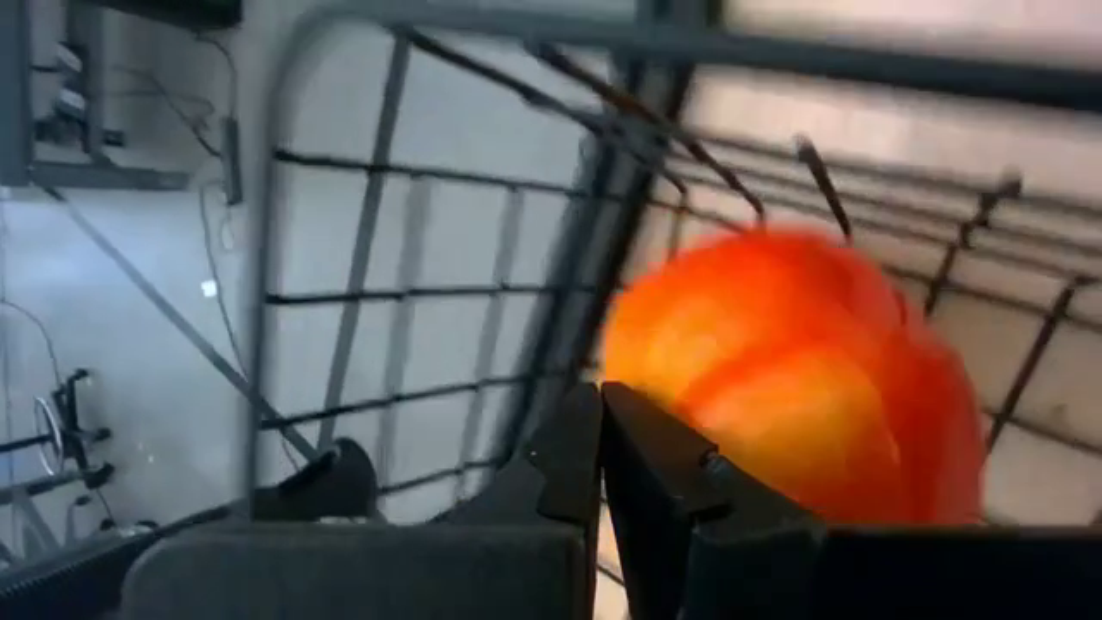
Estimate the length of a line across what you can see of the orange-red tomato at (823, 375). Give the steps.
True size: about 7.2 cm
Opposite edges: (660, 269), (978, 477)
Apparent size = sqrt((978 - 660)^2 + (477 - 269)^2) = 380 px
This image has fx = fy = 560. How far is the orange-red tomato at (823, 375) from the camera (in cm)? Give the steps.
Distance from the camera = focal length * true size / apparent size = 560 * 7.2 / 380 = 10.6 cm
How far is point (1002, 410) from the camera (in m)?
0.139
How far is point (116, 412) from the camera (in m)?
2.820
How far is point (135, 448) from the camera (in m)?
2.746
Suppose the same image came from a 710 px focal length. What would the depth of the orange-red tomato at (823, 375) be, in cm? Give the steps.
Distance from the camera = focal length * true size / apparent size = 710 * 7.2 / 380 = 13.5 cm
